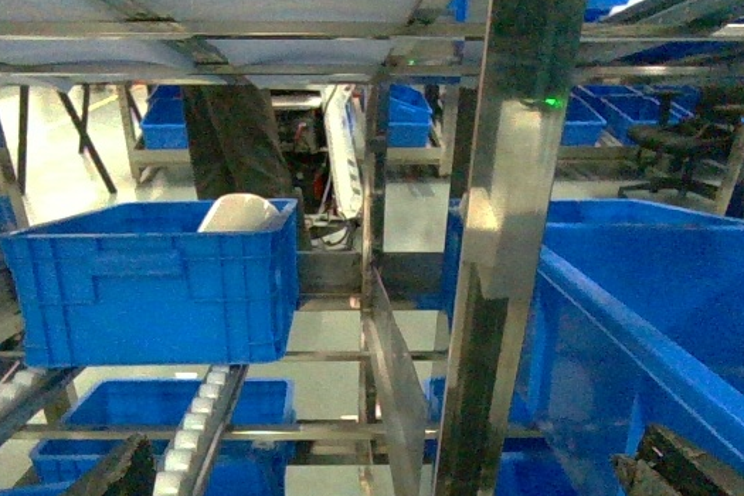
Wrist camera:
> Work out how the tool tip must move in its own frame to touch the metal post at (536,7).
6.5 centimeters right, then 6.4 centimeters up, then 17.7 centimeters forward
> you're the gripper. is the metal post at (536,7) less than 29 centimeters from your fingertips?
yep
